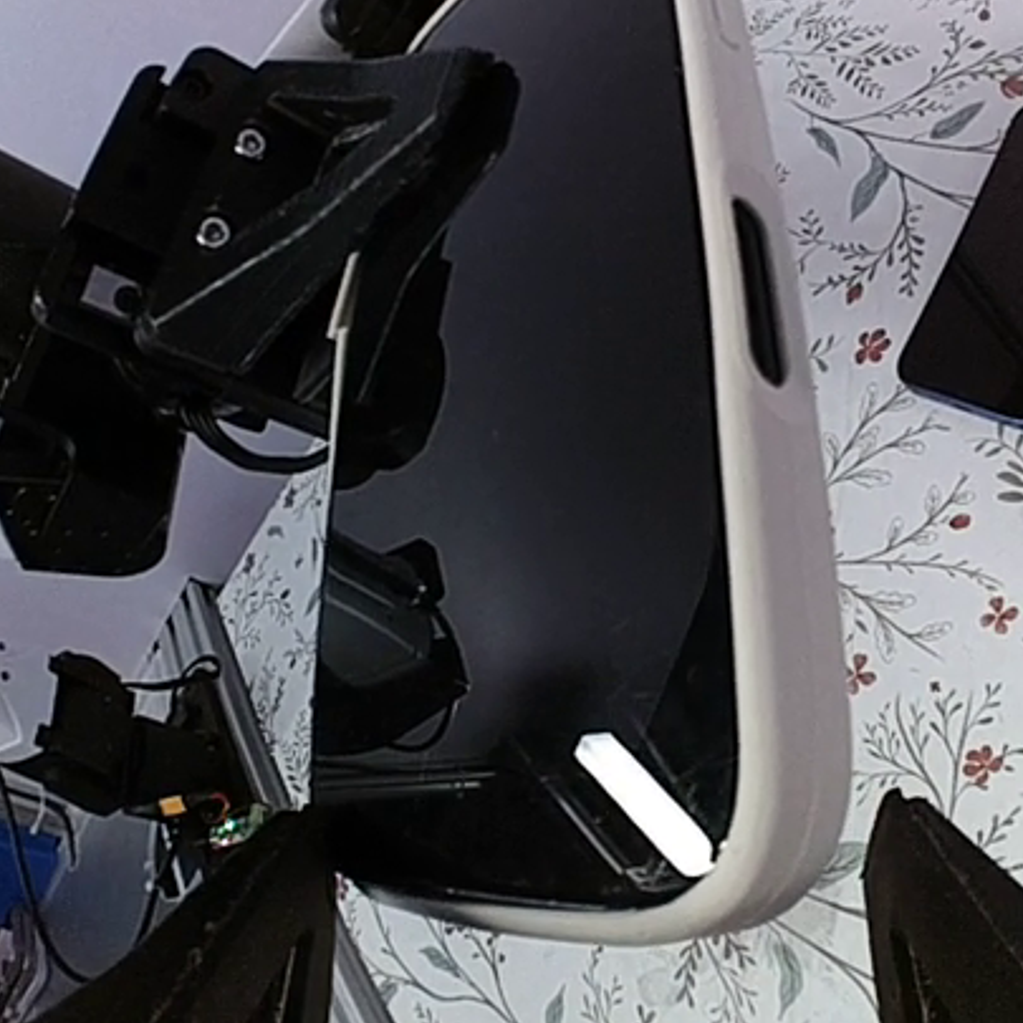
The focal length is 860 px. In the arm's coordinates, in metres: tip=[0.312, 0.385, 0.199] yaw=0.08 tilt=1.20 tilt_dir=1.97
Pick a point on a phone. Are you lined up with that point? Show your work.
Phone: at (1016, 306)
Going straight down, the gripper lands at: (601, 857)
Gap right in the picture ~ 0.058 m
Gap up in the picture ~ 0.194 m
Picture right, in the arm's axes = (cos(yaw), sin(yaw)) = (cos(0.08), sin(0.08)) = (0.997, 0.080)
Picture up, in the arm's axes = (-sin(yaw), cos(yaw)) = (-0.080, 0.997)
Move = gap right * picture right + gap up * picture up = 0.058 * (0.997, 0.080) + 0.194 * (-0.080, 0.997) = (0.042, 0.198) m
Goal = tip + move = (0.312, 0.385) + (0.042, 0.198) = (0.354, 0.583) m
Distance to move = sqrt(0.042**2 + 0.198**2) = 0.202 m
Lined up (within 0.02 m)? 0.202 >= 0.02, so no
